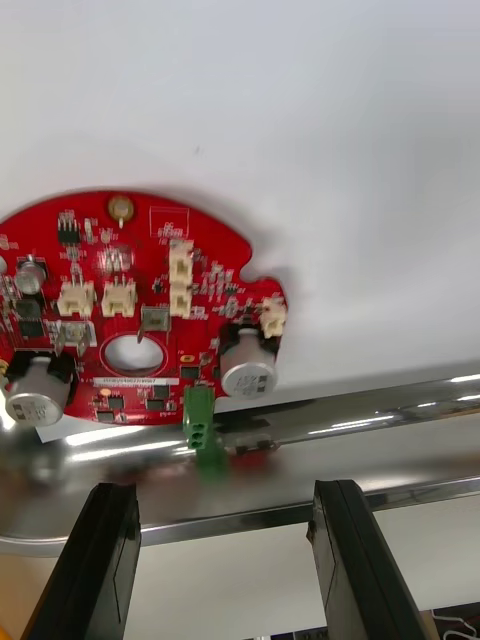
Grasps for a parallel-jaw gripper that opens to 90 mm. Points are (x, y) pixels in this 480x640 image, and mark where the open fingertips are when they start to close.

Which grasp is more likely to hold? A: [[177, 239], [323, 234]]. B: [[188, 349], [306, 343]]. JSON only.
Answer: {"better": "B", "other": "misses"}

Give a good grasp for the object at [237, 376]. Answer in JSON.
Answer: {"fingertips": [[156, 345], [332, 351]]}

